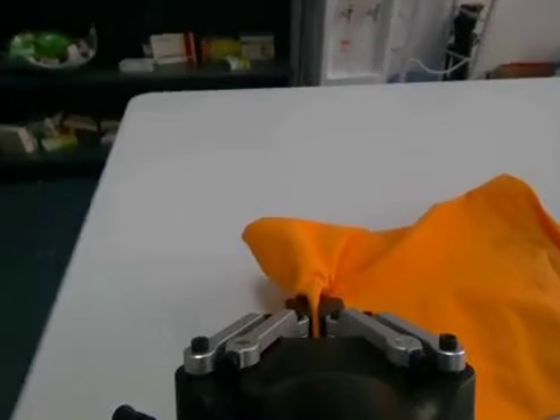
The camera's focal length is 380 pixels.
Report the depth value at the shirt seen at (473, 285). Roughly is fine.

27 centimeters

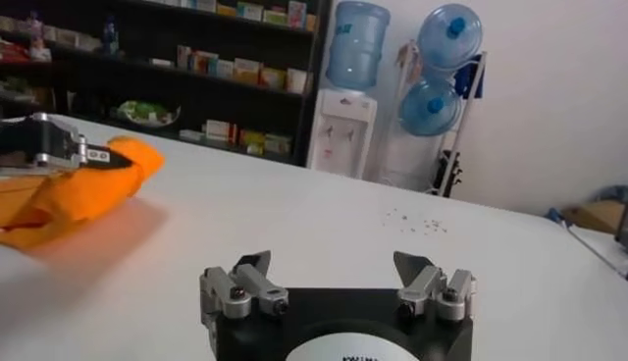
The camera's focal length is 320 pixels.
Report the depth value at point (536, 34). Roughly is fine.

168 centimeters

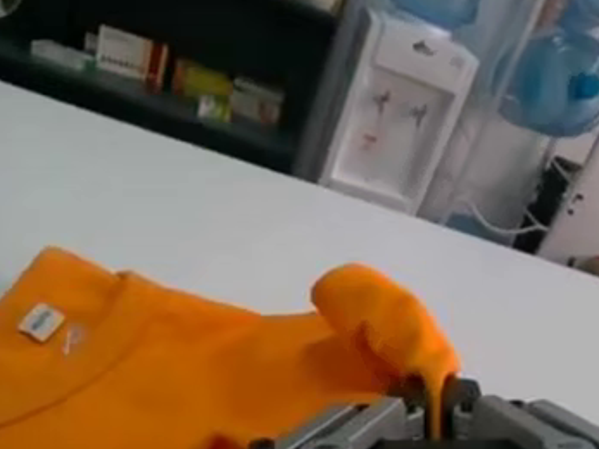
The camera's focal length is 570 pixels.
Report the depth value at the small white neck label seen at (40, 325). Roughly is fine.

30 centimeters

